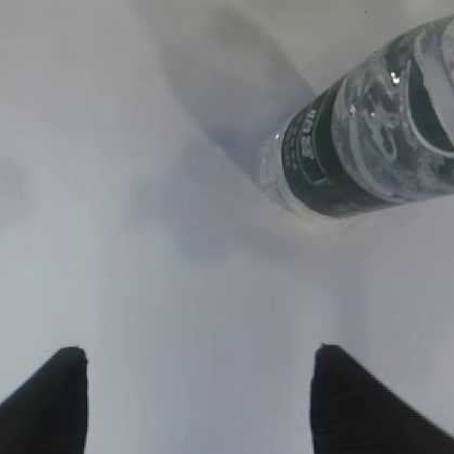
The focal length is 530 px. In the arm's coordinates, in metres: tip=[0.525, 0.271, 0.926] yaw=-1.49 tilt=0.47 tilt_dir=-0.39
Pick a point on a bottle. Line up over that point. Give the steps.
Bottle: pixel (396, 114)
Going straight down, the gripper lands at: (129, 320)
Error right in the image ≈ 0.073 m
Error up in the image ≈ 0.077 m
Image right, in the arm's axes = (cos(yaw), sin(yaw)) = (cos(-1.49), sin(-1.49)) = (0.081, -0.997)
Image up, in the arm's axes = (-sin(yaw), cos(yaw)) = (0.997, 0.081)
Move = error right × image right + error up × image up = 0.073 × (0.081, -0.997) + 0.077 × (0.997, 0.081) = (0.083, -0.067) m
New position = tip + move = (0.525, 0.271) + (0.083, -0.067) = (0.608, 0.204) m
Distance to move = √(0.083² + (-0.067)²) = 0.107 m
Lined up before moving (within 0.02 m)? 0.107 ≥ 0.02, so no
